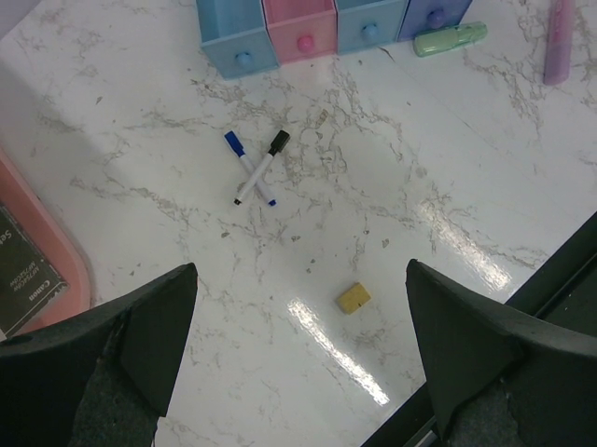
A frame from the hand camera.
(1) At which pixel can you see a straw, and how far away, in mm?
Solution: not in the image
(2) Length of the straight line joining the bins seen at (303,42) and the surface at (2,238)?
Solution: 419 mm
